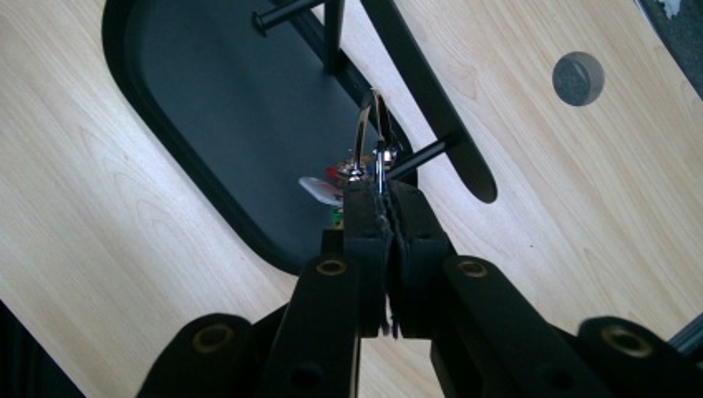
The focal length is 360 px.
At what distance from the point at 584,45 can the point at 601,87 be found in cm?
4.1

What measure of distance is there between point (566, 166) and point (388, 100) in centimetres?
17.7

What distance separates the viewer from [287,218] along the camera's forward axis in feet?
1.03

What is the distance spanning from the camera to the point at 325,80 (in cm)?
31.1

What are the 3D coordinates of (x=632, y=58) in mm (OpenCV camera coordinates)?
(263, -131, 334)

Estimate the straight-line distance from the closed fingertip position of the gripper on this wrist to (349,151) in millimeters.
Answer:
209

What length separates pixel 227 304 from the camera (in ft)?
1.02

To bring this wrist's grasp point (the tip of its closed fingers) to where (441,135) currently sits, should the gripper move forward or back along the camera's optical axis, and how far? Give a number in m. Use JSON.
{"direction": "forward", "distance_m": 0.023}

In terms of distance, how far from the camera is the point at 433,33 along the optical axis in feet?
1.05

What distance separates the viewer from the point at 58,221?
0.30 metres

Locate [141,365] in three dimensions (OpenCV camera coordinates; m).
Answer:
(-0.181, 0.144, 0.309)

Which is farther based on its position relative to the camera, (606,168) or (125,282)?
(606,168)

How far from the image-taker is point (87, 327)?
1.000 feet

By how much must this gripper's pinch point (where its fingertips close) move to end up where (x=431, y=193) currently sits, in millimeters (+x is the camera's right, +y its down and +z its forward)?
(64, -11, 211)

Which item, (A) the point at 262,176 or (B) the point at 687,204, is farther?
(B) the point at 687,204

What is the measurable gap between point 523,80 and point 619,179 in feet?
0.43

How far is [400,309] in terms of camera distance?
82 mm

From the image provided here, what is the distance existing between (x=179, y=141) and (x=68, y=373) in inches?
8.64

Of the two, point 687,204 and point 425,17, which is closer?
point 425,17

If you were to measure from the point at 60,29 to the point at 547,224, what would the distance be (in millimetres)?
456

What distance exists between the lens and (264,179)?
312 mm

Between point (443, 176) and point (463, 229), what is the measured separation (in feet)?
0.17

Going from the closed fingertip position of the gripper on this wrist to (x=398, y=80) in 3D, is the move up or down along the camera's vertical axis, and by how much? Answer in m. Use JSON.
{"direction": "up", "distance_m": 0.112}

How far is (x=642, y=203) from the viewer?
340mm

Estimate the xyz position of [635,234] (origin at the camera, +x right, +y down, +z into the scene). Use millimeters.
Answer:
(271, 34, 340)
